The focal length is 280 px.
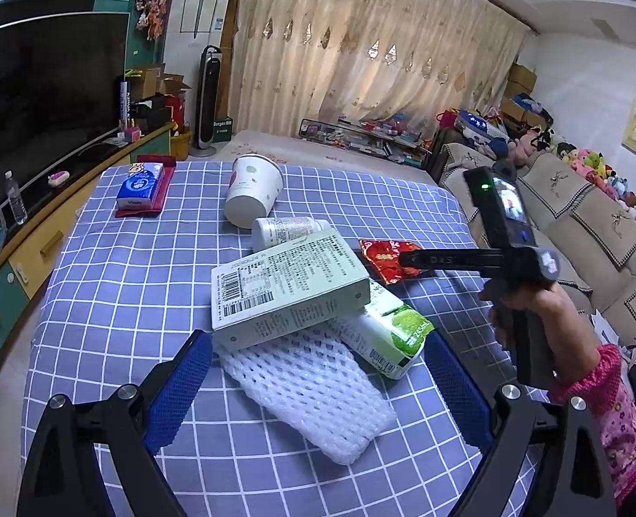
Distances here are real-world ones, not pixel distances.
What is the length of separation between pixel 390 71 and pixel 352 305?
2846 millimetres

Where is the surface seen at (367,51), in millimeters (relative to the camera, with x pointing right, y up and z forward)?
(488, 1998, 2123)

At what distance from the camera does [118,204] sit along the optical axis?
299 millimetres

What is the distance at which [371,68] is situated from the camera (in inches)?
88.25

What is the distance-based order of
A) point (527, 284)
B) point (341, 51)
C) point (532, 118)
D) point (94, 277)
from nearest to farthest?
point (527, 284) < point (94, 277) < point (532, 118) < point (341, 51)

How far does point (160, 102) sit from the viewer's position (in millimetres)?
1536

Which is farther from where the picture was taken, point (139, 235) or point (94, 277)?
point (139, 235)

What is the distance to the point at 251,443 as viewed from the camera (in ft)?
0.53

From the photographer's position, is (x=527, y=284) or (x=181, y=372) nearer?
(x=181, y=372)

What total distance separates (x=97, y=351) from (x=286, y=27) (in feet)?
9.42

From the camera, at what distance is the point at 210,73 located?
1735 millimetres

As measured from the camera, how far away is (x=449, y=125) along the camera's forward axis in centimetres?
225.7

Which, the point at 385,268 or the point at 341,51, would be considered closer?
the point at 385,268

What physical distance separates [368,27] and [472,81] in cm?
118.4

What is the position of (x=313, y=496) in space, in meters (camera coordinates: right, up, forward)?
(-0.003, -0.162, 0.139)

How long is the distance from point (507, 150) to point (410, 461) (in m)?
2.58

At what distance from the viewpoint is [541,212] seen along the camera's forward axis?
1527 millimetres

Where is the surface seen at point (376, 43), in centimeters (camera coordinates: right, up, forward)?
(56.4, 206.1, 205.5)

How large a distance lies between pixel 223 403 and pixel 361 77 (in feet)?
9.52

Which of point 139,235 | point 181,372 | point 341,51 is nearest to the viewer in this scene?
point 181,372

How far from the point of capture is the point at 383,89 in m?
2.37

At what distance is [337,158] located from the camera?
2145mm

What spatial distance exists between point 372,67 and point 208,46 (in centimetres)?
154.5
